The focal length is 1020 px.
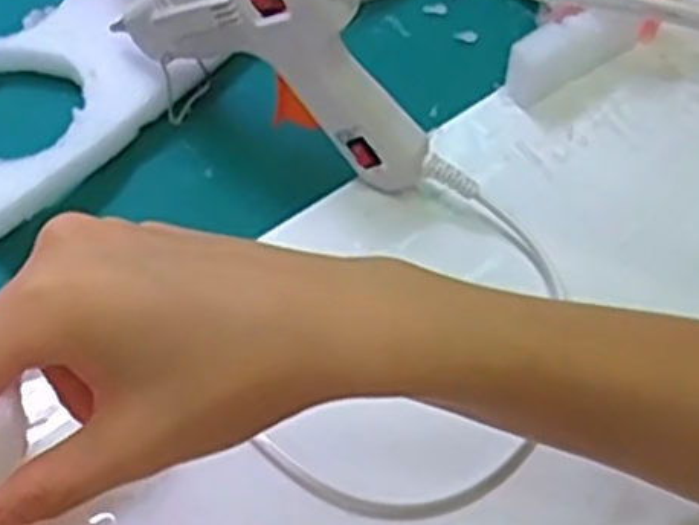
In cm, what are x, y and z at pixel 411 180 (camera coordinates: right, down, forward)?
(2.6, -3.4, 44.1)

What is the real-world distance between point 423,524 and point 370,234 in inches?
5.38

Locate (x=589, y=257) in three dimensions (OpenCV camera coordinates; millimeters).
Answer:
(101, -2, 432)

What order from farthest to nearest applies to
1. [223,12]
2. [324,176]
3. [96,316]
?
[324,176], [223,12], [96,316]

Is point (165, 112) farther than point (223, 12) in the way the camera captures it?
Yes

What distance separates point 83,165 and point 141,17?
6.9 cm

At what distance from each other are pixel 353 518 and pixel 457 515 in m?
0.038

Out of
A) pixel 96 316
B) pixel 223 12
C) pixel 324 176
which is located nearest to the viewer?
pixel 96 316

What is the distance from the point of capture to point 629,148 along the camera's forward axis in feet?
1.534

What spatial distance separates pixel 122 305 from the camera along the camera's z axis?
9.34 inches

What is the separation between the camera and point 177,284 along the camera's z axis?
244 mm

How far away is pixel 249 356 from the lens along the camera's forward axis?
246mm

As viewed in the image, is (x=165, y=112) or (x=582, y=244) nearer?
(x=582, y=244)

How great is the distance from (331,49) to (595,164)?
13.3cm

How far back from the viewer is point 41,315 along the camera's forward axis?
234 mm

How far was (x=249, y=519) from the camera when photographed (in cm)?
36.4

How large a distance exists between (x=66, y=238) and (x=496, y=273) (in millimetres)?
230

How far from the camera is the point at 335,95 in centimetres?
42.5

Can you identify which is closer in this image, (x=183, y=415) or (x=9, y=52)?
(x=183, y=415)

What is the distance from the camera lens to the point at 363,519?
36.4 cm

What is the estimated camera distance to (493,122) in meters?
0.472

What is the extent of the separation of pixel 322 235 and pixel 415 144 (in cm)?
5.5

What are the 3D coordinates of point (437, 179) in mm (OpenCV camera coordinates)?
(37, -34, 439)
